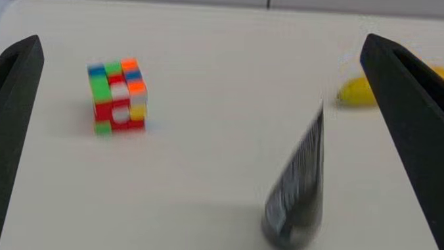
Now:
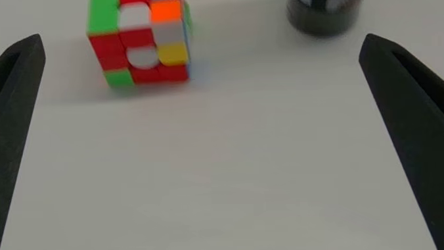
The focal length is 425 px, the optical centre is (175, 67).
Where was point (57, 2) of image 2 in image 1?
[85, 169]
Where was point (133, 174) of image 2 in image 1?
out of view
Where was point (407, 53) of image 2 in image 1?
on the gripper
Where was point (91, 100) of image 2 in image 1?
out of view
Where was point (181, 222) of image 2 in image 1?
out of view
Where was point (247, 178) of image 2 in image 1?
out of view
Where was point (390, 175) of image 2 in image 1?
out of view
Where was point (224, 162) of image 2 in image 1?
out of view
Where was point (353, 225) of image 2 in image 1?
out of view
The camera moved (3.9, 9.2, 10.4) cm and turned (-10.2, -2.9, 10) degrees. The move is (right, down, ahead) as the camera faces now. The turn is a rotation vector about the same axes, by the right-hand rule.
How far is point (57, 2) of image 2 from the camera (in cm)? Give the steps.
Match in image 1: (85, 169)
Lens distortion: small
Without the rotation = (85, 169) rotated by (10.2, 2.9, -10) degrees = (121, 103)
Parallax in y = 103 - 2 = 101 px
Pixels from centre = 103 - 67 = 36 px
Depth = (focal length × move down - pixels from centre × move ahead) / parallax = (425 × 9.2 - 36 × 10.4) / 101 = (3910 - 374.4) / 101 = 3535.6 / 101 = 35.0 cm
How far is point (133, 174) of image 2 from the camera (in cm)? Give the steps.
Match in image 1: out of view, so can't triangulate
Depth ≈ 24.5 cm
